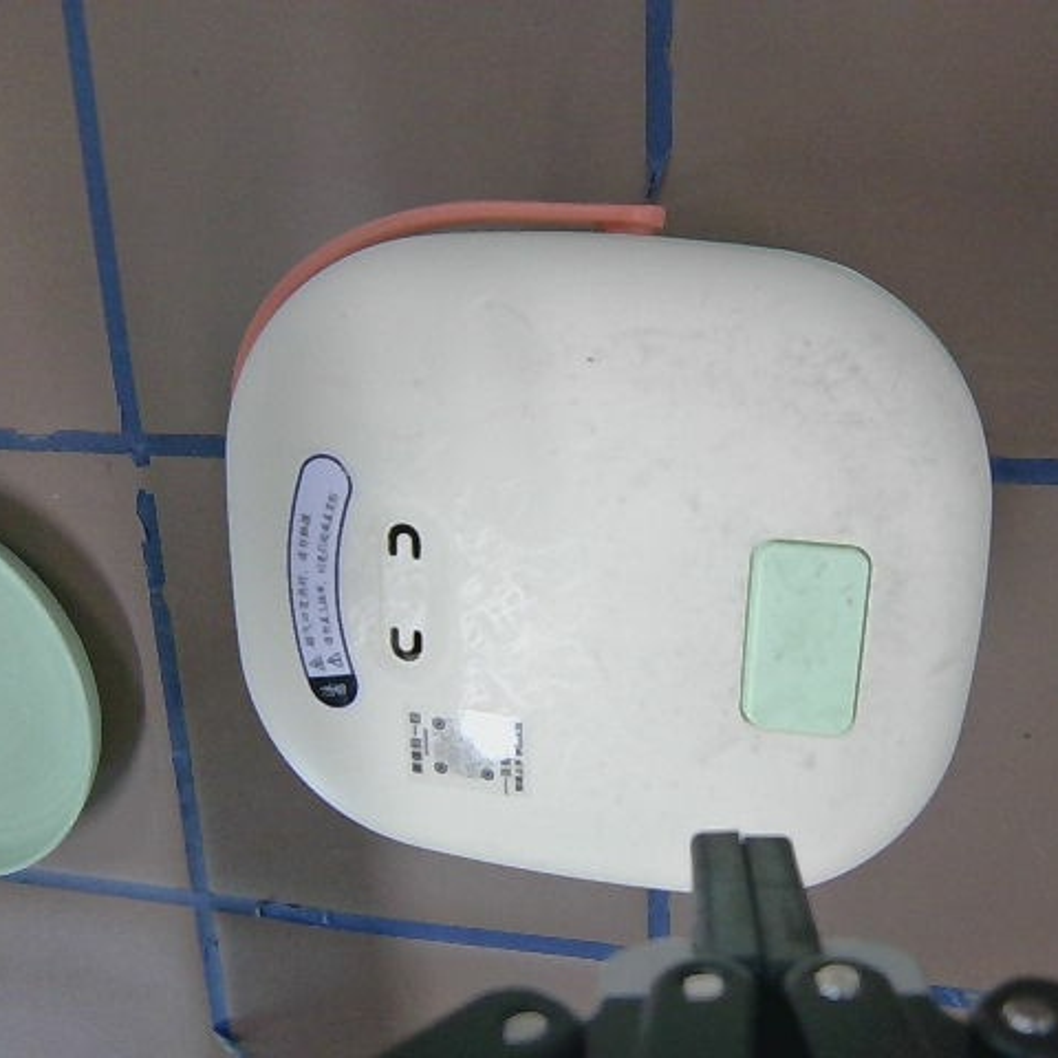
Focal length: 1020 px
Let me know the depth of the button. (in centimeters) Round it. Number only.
22
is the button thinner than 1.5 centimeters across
No.
